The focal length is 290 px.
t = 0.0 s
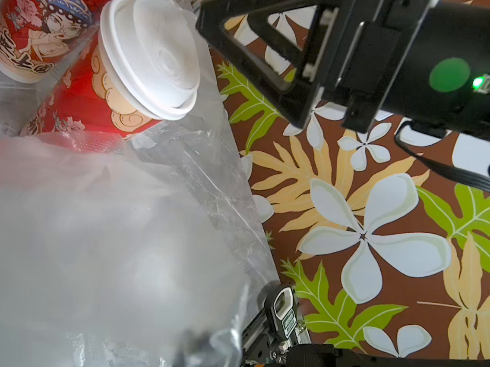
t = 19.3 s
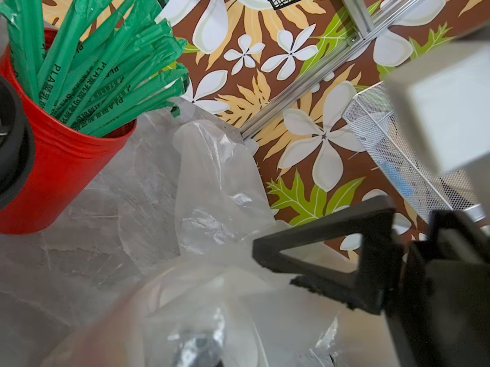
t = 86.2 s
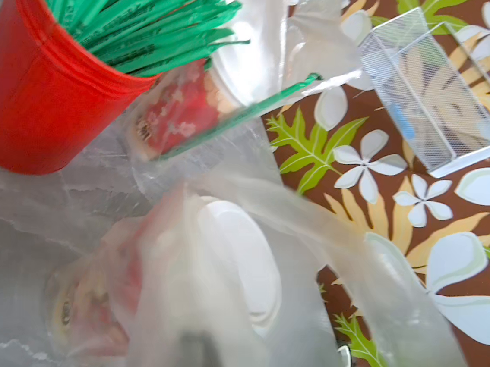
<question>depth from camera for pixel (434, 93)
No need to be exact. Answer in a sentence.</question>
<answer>It's about 66 centimetres away.</answer>
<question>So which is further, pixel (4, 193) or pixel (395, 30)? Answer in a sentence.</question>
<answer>Pixel (395, 30) is deeper.</answer>
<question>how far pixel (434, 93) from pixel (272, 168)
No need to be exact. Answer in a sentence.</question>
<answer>It's about 35 centimetres.</answer>
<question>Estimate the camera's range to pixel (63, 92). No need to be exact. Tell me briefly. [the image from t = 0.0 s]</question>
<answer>Roughly 21 centimetres.</answer>
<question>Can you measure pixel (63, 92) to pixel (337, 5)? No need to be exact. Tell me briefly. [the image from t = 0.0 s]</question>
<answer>Somewhere around 19 centimetres.</answer>
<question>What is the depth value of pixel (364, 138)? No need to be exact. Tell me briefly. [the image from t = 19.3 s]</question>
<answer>67 centimetres, roughly.</answer>
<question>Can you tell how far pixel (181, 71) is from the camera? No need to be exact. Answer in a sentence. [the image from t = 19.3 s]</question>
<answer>The depth is 24 centimetres.</answer>
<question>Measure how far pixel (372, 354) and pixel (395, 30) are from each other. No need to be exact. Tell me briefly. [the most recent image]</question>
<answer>Approximately 65 centimetres.</answer>
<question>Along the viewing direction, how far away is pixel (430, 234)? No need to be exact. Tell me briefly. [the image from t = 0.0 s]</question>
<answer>Somewhere near 61 centimetres.</answer>
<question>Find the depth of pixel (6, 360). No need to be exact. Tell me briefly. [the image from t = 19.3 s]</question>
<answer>20 centimetres, roughly.</answer>
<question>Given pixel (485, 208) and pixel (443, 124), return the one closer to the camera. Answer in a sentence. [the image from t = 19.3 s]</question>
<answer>The closer one is pixel (443, 124).</answer>
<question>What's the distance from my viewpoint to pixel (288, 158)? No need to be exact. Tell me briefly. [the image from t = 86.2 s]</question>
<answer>Roughly 82 centimetres.</answer>
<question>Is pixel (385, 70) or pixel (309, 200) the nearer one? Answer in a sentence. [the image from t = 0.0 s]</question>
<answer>The nearer one is pixel (385, 70).</answer>
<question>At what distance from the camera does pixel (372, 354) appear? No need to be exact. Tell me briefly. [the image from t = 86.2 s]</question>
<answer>Approximately 70 centimetres.</answer>
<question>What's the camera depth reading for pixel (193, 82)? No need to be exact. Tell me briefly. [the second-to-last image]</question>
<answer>About 70 centimetres.</answer>
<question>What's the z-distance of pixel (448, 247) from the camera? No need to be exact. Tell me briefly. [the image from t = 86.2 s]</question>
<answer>Roughly 64 centimetres.</answer>
